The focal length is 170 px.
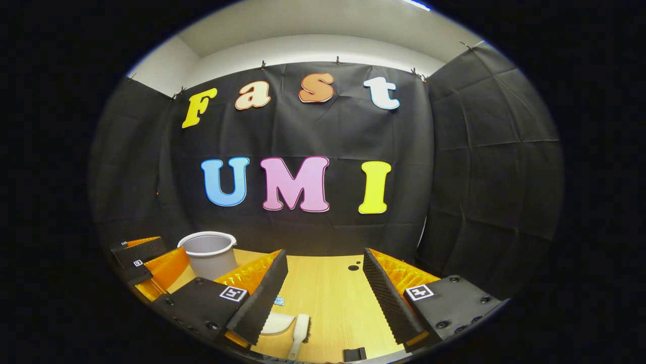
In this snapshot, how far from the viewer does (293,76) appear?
765 millimetres

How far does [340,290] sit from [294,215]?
47.6cm

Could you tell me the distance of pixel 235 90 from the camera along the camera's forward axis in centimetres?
74.6

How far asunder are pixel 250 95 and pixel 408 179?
42.88 inches

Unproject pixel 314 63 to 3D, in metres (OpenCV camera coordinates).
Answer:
(-0.060, -0.899, 0.765)

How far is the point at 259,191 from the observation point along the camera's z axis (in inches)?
31.49

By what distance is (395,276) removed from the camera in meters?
0.09

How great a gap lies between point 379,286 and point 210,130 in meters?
1.09

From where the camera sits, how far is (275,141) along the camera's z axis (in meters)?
0.79

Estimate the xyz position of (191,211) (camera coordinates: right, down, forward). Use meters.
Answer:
(-0.865, 0.185, 0.777)

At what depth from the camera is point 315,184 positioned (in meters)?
0.81

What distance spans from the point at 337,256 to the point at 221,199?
0.75 m

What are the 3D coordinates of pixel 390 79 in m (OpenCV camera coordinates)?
(0.455, -0.823, 0.801)

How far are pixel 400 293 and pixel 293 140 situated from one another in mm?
820

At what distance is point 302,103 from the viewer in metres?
0.78

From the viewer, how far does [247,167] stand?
0.79 m

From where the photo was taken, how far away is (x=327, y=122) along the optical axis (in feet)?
2.60

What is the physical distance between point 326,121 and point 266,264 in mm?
822
